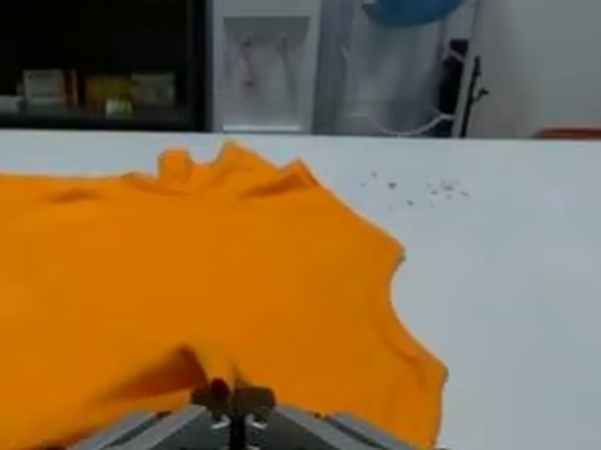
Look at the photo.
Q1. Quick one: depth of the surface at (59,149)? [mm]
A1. 677 mm

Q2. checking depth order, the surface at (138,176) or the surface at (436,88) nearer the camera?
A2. the surface at (138,176)

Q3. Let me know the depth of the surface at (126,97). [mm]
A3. 1962 mm

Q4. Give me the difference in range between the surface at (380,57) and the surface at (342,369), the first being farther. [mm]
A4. 1760 mm

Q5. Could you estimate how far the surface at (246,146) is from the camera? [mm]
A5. 717 mm

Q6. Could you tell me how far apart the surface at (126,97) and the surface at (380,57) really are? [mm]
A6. 878 mm

